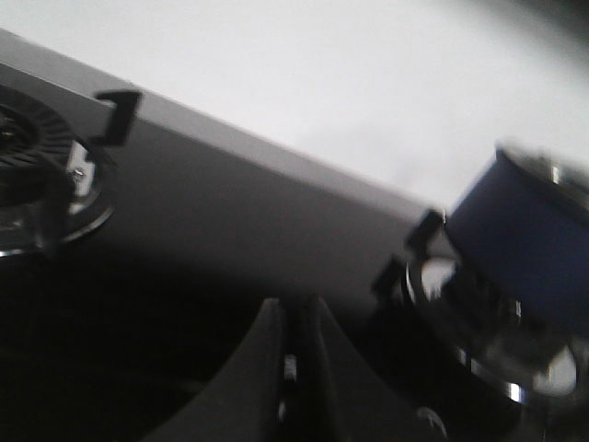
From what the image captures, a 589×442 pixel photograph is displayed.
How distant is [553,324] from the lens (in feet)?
1.09

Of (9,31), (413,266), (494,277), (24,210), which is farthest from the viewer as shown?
(9,31)

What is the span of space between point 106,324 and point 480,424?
0.26m

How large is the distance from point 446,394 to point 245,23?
1.341 ft

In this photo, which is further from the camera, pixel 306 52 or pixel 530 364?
pixel 306 52

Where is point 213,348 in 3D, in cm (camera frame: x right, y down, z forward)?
(-4.7, 8.5, 26.5)

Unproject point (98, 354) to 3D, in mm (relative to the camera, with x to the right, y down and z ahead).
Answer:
(-98, 75, 228)

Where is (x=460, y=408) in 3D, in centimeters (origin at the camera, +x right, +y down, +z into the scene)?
(11.6, 14.4, 32.0)

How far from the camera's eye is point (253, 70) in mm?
527

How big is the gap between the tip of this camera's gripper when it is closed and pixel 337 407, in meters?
0.05

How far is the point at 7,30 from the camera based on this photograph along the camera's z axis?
1.547 feet

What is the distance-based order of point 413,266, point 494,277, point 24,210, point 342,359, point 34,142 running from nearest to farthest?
point 342,359, point 24,210, point 34,142, point 494,277, point 413,266

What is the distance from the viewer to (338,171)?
61.2 centimetres

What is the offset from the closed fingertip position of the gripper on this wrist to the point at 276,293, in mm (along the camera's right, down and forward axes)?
(-13, 35, 222)

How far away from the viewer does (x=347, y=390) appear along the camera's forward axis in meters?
0.07

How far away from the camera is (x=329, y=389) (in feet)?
0.24

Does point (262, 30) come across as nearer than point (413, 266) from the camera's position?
No

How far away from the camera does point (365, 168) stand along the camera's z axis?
2.026ft

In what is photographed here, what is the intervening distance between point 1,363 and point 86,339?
1.52 inches

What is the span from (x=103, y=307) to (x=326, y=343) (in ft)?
0.66

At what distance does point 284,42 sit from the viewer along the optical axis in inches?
20.31

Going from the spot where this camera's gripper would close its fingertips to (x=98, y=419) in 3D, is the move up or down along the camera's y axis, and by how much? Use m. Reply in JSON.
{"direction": "down", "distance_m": 0.062}

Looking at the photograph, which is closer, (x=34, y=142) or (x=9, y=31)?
(x=34, y=142)

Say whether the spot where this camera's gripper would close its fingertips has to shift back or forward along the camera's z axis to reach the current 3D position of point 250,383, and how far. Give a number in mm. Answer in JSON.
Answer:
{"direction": "back", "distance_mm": 41}

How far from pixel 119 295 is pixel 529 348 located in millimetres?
299

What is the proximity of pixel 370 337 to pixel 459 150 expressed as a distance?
0.37 m

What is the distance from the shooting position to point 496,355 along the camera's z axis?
35.2 cm
